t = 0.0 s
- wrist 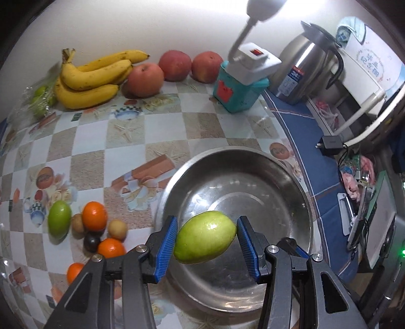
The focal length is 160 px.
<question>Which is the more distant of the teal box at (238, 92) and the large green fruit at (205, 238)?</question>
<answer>the teal box</answer>
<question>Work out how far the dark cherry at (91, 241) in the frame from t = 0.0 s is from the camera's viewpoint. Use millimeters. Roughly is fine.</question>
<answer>136 millimeters</answer>
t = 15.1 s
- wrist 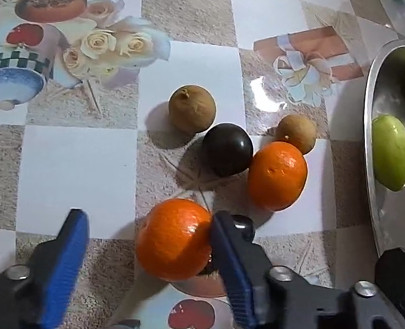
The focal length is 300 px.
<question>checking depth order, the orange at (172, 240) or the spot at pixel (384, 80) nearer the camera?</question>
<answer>the orange at (172, 240)</answer>
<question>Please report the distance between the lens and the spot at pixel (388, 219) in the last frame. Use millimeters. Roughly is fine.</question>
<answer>202 millimeters</answer>
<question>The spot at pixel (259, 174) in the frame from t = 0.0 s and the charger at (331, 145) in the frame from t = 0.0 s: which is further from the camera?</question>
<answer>the charger at (331, 145) in the frame from t = 0.0 s</answer>
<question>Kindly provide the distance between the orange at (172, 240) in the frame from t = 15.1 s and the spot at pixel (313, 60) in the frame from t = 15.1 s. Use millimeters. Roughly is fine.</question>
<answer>169 millimeters</answer>
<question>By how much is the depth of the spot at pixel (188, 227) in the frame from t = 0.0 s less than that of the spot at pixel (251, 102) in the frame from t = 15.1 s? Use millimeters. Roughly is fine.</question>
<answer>72 millimeters</answer>
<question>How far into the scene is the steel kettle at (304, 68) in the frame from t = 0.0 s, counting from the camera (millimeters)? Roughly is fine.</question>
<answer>267 millimeters</answer>
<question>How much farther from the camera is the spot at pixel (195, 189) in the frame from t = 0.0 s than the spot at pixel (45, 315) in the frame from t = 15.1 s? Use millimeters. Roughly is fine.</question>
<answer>147 millimeters</answer>
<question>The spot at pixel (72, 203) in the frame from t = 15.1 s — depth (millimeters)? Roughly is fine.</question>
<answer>147 millimeters</answer>
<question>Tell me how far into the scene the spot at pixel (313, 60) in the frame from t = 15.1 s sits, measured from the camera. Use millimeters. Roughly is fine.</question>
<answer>207 millimeters</answer>
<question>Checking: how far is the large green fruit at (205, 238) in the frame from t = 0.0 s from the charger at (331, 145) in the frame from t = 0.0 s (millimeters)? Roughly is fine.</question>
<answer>397 millimeters</answer>
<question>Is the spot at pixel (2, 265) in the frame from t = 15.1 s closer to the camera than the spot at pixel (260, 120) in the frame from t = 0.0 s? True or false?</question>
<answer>true</answer>
